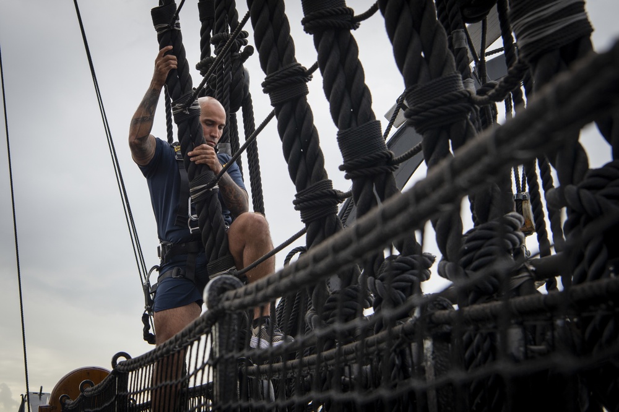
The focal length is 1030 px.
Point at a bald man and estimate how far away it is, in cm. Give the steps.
Location: (181, 236)
Edges: (158, 53), (252, 345)
Size in the image = sqrt((252 - 158)^2 + (345 - 53)^2) = 307 px
Real size ≈ 136.2 cm
Distance = focal length * real size / size in the image = 1030 * 136.2 / 307 = 457.0 cm
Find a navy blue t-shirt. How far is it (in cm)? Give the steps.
Location: (170, 192)
Edges: (166, 141), (177, 265)
Size in the image = sqrt((177 - 166)^2 + (265 - 141)^2) = 124 px
Real size ≈ 56.8 cm
Distance = focal length * real size / size in the image = 1030 * 56.8 / 124 = 471.8 cm
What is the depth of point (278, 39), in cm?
362.3
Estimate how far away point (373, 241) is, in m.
2.410
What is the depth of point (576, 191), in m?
2.606
